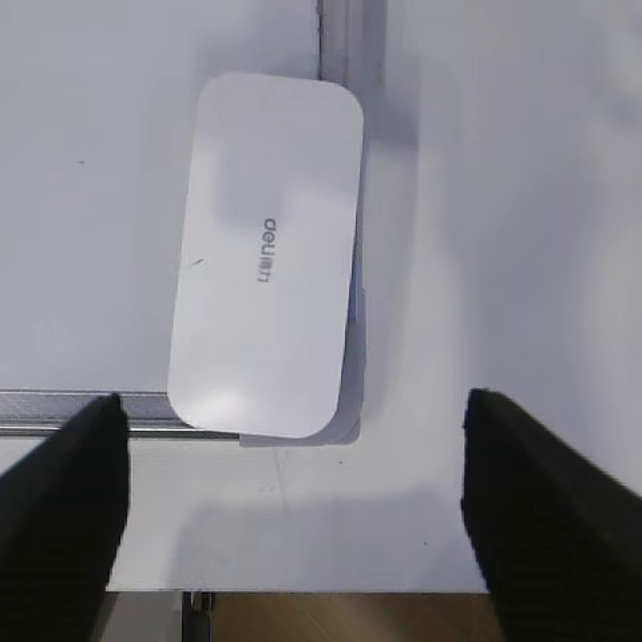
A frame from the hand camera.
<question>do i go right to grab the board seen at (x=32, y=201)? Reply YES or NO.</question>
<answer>NO</answer>
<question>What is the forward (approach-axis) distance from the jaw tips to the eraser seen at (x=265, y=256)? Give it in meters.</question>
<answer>0.119m</answer>
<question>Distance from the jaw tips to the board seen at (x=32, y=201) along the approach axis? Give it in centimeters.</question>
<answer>15.7cm</answer>
